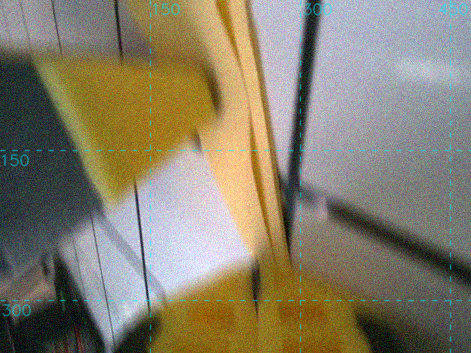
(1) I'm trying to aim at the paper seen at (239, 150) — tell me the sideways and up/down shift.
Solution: Left by 0.5 cm / up by 3.8 cm
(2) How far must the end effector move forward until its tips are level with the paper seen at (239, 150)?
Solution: 1.1 cm
